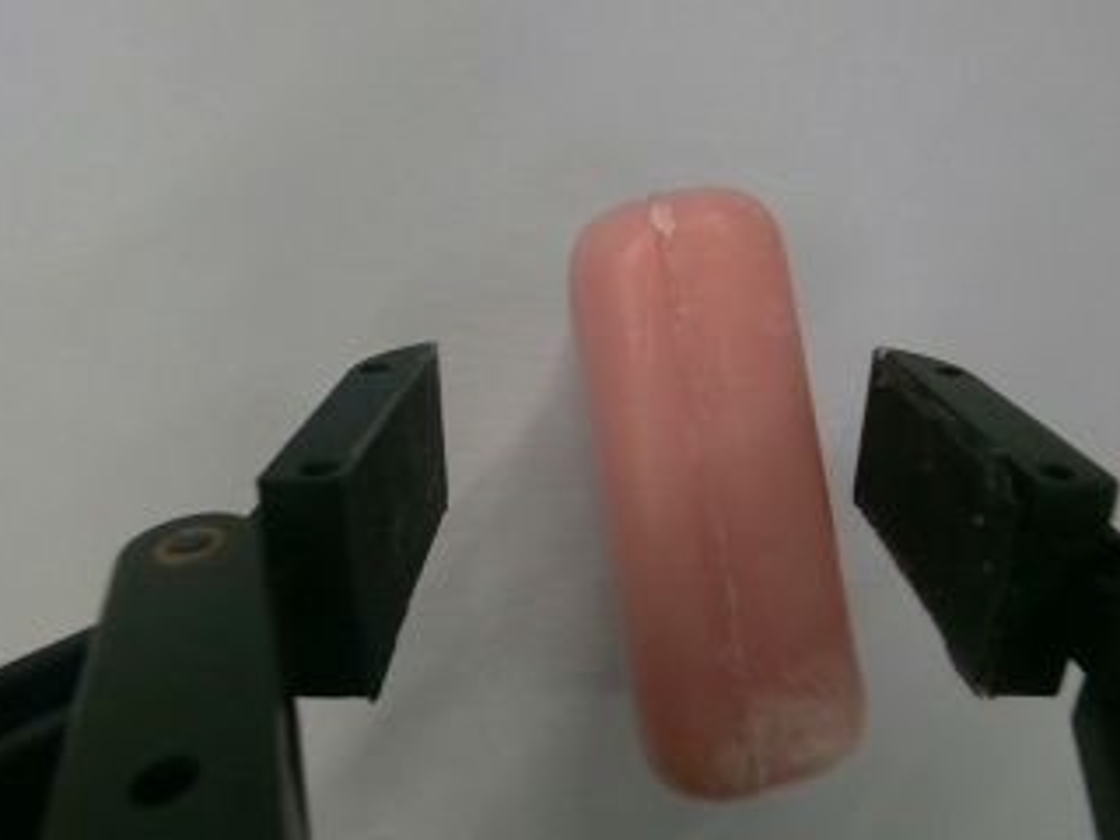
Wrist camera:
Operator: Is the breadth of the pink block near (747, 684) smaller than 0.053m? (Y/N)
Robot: Y
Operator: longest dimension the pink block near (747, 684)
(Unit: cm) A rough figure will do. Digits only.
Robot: 8
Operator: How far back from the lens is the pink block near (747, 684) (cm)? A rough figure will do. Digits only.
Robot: 9
